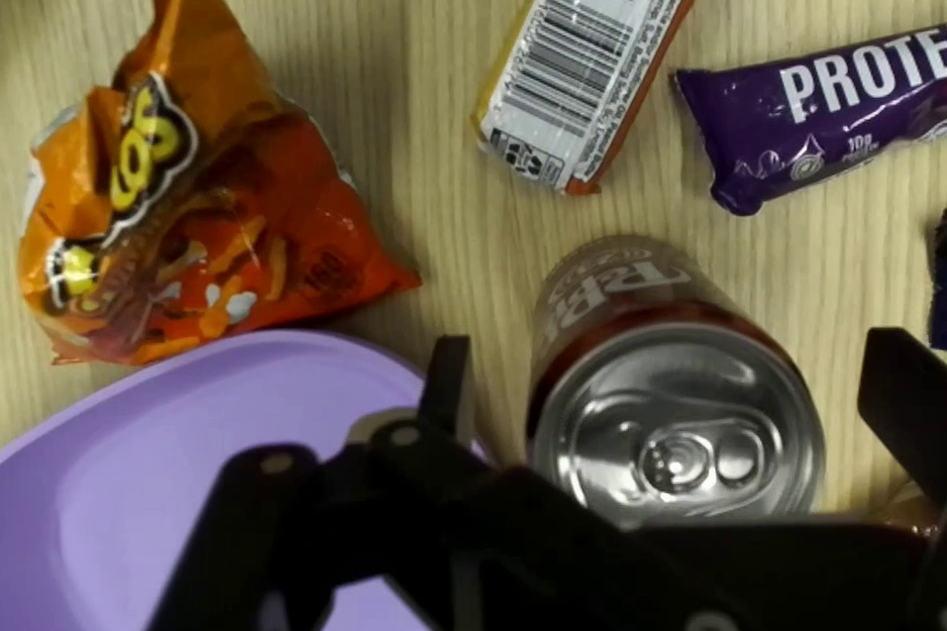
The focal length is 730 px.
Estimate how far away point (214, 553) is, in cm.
9.1
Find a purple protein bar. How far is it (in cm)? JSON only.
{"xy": [883, 88], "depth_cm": 19.5}
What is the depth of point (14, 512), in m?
0.24
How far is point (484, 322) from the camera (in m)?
0.24
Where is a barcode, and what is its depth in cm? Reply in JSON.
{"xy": [575, 60], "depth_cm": 19.4}
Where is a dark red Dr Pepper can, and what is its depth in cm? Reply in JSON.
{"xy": [625, 298], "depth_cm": 16.0}
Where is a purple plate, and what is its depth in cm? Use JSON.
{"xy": [90, 485], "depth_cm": 25.0}
